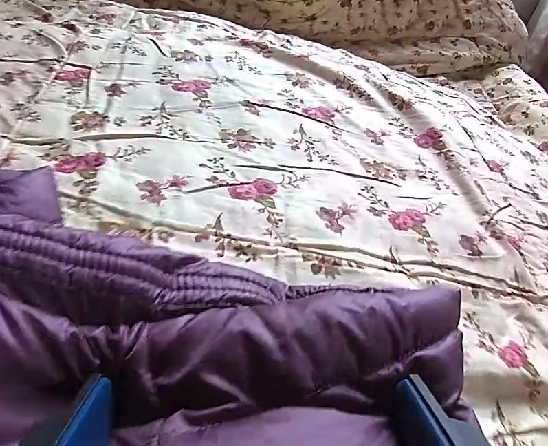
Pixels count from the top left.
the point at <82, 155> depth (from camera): 23.0 cm
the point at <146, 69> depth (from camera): 31.9 cm
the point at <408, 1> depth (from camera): 87.6 cm
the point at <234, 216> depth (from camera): 22.5 cm
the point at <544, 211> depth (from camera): 35.4 cm
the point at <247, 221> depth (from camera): 22.5 cm
